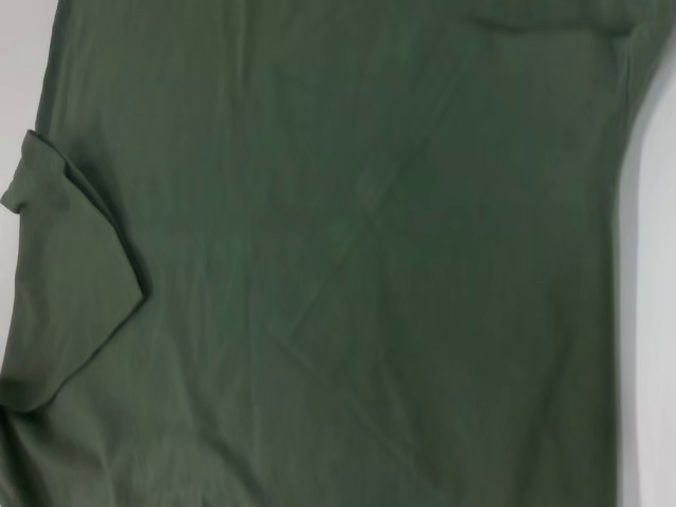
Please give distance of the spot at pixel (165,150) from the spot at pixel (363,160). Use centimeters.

roughly 17.4 cm

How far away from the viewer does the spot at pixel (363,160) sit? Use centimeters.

Approximately 32.5 cm.

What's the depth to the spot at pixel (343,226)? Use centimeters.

Looks like 32.6 cm.

